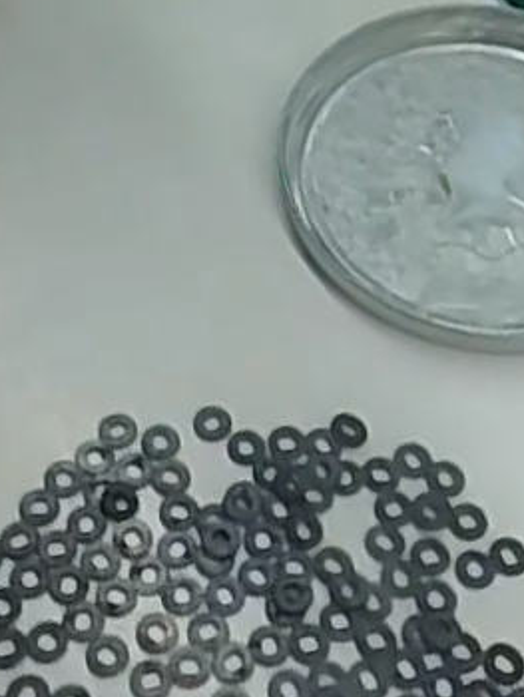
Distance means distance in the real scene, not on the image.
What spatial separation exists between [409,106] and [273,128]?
0.049m

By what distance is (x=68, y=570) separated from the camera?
308mm

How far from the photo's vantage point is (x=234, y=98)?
0.386 m

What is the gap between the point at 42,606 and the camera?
0.993 ft

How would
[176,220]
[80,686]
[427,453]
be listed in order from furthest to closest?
[176,220] > [427,453] > [80,686]

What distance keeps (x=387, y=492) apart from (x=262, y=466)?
3.5 cm

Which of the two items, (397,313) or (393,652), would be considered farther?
(397,313)

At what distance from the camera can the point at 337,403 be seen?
334mm

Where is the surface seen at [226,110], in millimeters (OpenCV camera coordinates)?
(-12, -79, 385)

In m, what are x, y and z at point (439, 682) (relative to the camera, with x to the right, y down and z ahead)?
(0.045, 0.084, 0.299)

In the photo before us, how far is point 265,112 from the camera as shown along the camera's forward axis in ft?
1.260

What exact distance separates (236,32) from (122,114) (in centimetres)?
5.1

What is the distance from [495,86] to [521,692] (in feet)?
0.665

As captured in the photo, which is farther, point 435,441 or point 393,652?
point 435,441

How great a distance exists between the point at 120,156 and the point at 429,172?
10.1 centimetres

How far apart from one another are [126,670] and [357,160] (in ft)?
0.590

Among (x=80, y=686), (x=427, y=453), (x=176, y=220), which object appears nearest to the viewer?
(x=80, y=686)

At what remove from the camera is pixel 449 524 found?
12.63 inches

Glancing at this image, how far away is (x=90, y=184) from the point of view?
0.377 m

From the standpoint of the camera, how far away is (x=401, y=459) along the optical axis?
1.082 feet

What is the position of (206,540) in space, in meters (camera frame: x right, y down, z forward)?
(-0.015, 0.051, 0.313)

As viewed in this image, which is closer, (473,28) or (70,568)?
(70,568)

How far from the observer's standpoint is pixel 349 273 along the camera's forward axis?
357mm
